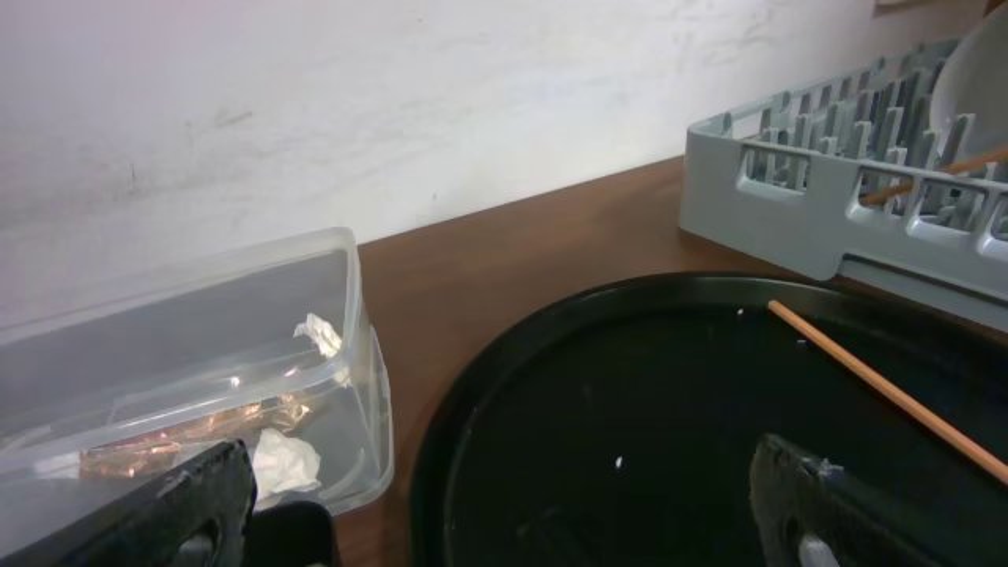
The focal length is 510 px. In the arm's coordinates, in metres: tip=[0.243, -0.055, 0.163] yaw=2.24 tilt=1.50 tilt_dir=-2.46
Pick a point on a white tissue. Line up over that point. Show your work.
White tissue: at (285, 457)
Going straight down, the gripper lands: below the image
Offset right in the image ~ -0.145 m
Offset up in the image ~ 0.135 m
Image right, in the arm's axes = (cos(yaw), sin(yaw)) = (cos(2.24), sin(2.24)) = (-0.620, 0.784)
Image up, in the arm's axes = (-sin(yaw), cos(yaw)) = (-0.784, -0.620)
Move = offset right * image right + offset up * image up = -0.145 * (-0.620, 0.784) + 0.135 * (-0.784, -0.620) = (-0.016, -0.197) m
New position = tip + move = (0.243, -0.055) + (-0.016, -0.197) = (0.227, -0.252) m
Length of the move = sqrt((-0.016)**2 + (-0.197)**2) = 0.198 m
Lined up before the move (within 0.02 m)? 0.198 >= 0.02, so no
